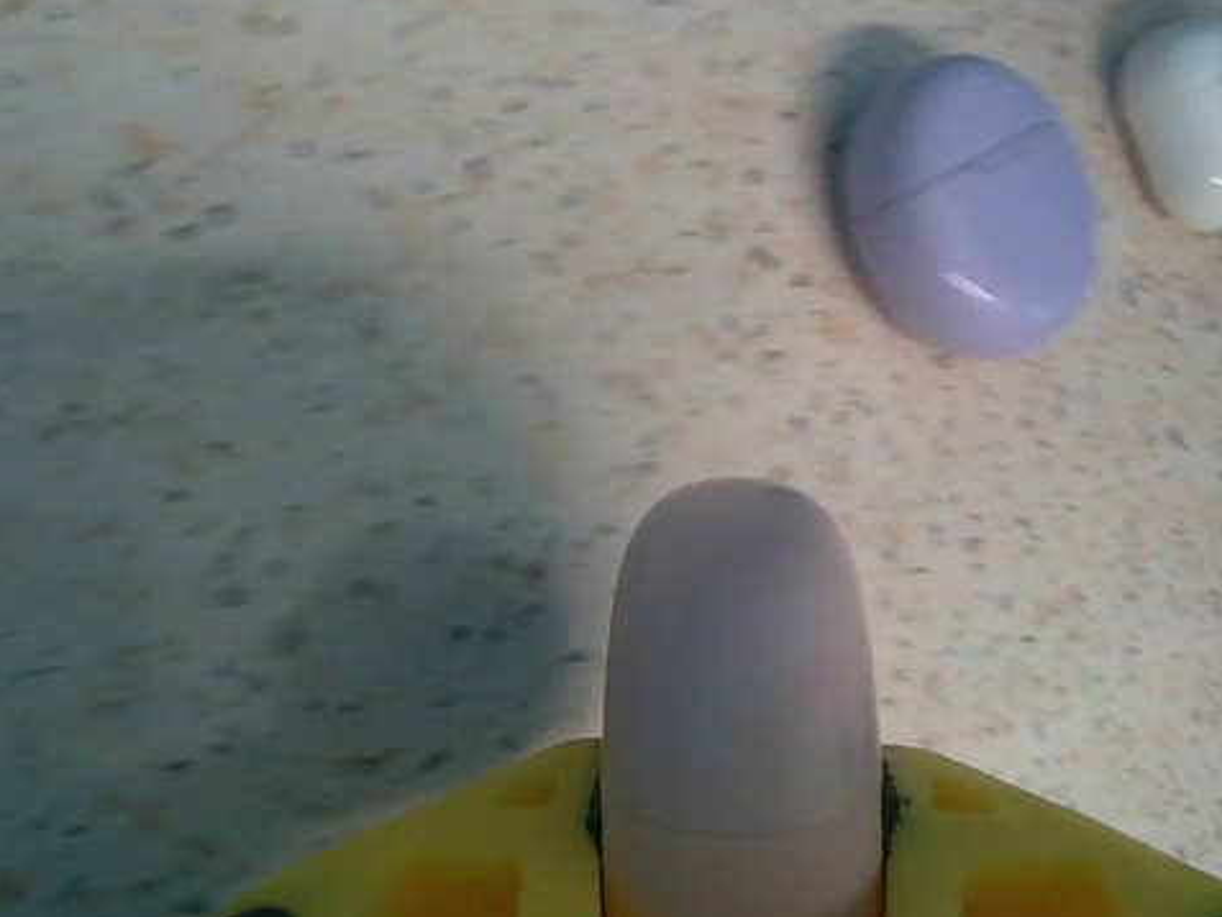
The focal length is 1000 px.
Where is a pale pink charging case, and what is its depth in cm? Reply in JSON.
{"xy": [736, 723], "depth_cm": 6.5}
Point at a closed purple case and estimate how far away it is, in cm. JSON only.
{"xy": [972, 203], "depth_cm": 14.9}
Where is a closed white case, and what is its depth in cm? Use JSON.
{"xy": [1220, 111], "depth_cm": 20.2}
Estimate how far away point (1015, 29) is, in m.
0.198
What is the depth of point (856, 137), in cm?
15.4
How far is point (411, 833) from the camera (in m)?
0.070
